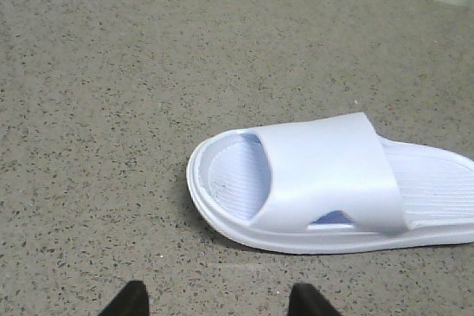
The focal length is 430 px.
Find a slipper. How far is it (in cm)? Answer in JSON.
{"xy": [320, 186], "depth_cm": 25.7}
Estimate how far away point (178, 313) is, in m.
0.240
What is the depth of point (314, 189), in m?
0.256
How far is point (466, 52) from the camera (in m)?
0.510
